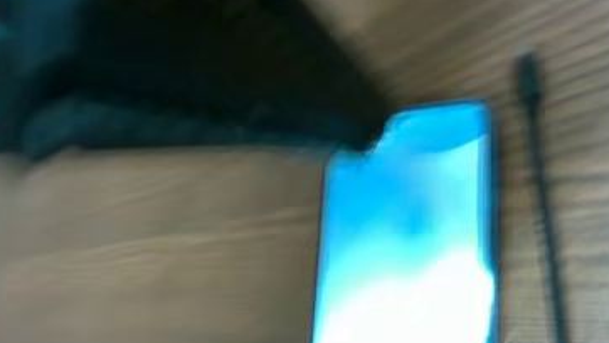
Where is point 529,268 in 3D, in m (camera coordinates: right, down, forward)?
(0.088, 0.038, 0.209)

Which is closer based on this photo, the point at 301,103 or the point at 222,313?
the point at 301,103

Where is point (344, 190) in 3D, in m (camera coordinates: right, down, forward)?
(0.020, 0.010, 0.273)

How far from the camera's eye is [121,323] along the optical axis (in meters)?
0.463

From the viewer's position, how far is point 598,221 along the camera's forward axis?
195 mm

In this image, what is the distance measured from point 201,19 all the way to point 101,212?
1.624 ft

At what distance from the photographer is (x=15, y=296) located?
28.34 inches

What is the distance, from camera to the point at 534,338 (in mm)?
198

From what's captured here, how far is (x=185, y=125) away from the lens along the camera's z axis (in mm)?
130

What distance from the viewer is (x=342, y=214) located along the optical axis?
0.886 feet

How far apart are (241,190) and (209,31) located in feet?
0.872

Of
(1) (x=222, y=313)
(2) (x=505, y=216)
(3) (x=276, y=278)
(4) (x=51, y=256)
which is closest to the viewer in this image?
(2) (x=505, y=216)

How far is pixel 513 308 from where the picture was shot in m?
0.208

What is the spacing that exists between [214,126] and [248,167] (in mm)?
253

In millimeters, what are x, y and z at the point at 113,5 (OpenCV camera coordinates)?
(-37, -32, 111)

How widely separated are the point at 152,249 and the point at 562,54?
13.75 inches

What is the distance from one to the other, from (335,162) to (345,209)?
0.095ft

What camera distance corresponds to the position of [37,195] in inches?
30.35

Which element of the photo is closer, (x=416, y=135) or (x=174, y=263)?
(x=416, y=135)

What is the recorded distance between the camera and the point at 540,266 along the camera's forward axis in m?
0.205

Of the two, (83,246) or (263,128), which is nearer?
(263,128)

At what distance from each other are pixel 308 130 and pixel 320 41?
0.92 inches

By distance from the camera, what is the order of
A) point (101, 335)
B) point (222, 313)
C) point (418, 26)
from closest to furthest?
point (418, 26) < point (222, 313) < point (101, 335)
